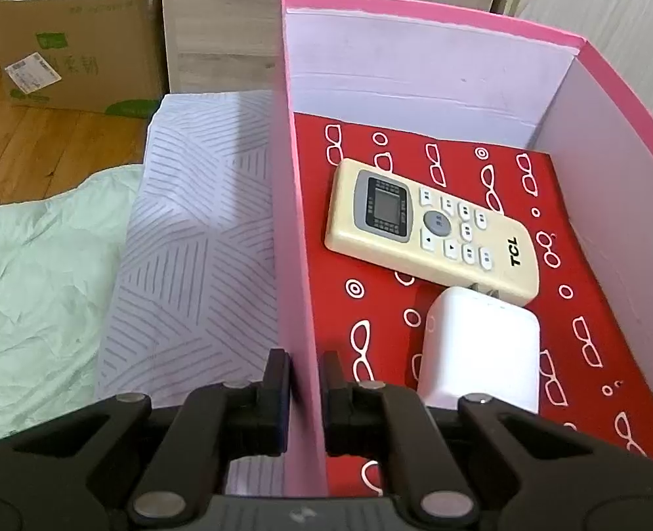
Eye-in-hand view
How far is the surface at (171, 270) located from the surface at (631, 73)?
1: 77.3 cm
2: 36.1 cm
1
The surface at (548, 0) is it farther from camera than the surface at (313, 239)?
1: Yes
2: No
1
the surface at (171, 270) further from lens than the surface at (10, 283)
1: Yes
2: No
2
